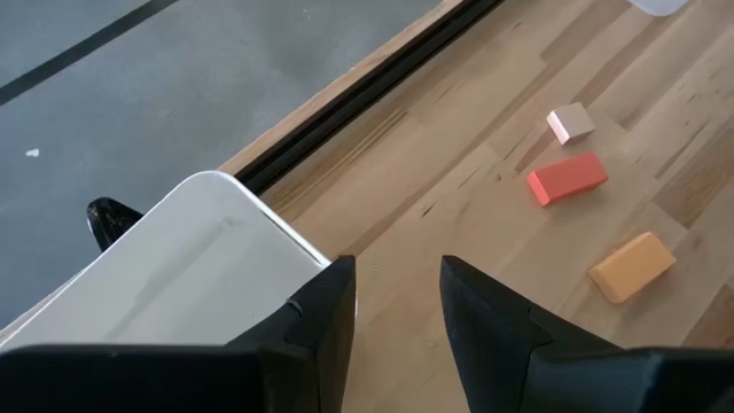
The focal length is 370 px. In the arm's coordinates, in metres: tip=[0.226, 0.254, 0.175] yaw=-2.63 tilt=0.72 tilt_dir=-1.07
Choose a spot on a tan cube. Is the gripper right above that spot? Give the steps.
Tan cube: pixel (569, 121)
Where the gripper would land: (381, 323)
Error right in the image ≈ 0.173 m
Error up in the image ≈ 0.176 m
Image right, in the arm's axes = (cos(yaw), sin(yaw)) = (cos(-2.63), sin(-2.63)) = (-0.872, -0.490)
Image up, in the arm's axes = (-sin(yaw), cos(yaw)) = (0.490, -0.872)
Move = error right × image right + error up × image up = 0.173 × (-0.872, -0.490) + 0.176 × (0.490, -0.872) = (-0.065, -0.238) m
Target = tip + move = (0.226, 0.254) + (-0.065, -0.238) = (0.161, 0.016) m
Distance to move = √((-0.065)² + (-0.238)²) = 0.247 m
Lined up (within 0.02 m)? 0.247 ≥ 0.02, so no
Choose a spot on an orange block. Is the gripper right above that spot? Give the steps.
Orange block: pixel (643, 258)
Where the gripper would land: (381, 323)
Error right in the image ≈ 0.212 m
Error up in the image ≈ 0.048 m
Image right, in the arm's axes = (cos(yaw), sin(yaw)) = (cos(-2.63), sin(-2.63)) = (-0.872, -0.490)
Image up, in the arm's axes = (-sin(yaw), cos(yaw)) = (0.490, -0.872)
Move = error right × image right + error up × image up = 0.212 × (-0.872, -0.490) + 0.048 × (0.490, -0.872) = (-0.161, -0.146) m
Target = tip + move = (0.226, 0.254) + (-0.161, -0.146) = (0.065, 0.108) m
Distance to move = √((-0.161)² + (-0.146)²) = 0.217 m
Lined up (within 0.02 m)? 0.217 ≥ 0.02, so no
